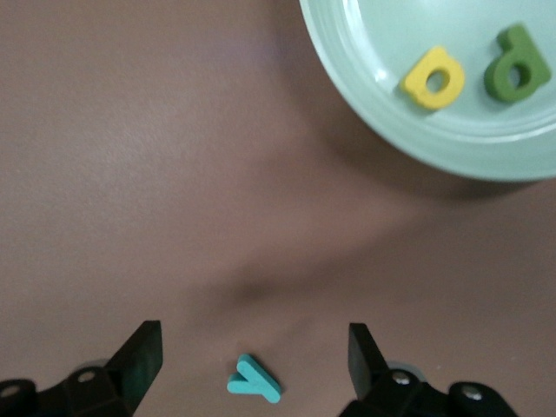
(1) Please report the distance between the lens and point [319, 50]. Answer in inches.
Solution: Estimated at 5.6 inches.
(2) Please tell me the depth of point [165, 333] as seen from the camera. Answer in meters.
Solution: I'd say 0.204 meters.
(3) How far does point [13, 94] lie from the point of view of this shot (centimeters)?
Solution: Its depth is about 18.0 centimeters.
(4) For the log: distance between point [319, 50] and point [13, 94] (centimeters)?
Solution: It's about 16.5 centimeters.
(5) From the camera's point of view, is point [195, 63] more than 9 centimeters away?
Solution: yes
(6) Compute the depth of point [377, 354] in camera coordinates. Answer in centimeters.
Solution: About 12.1 centimeters.
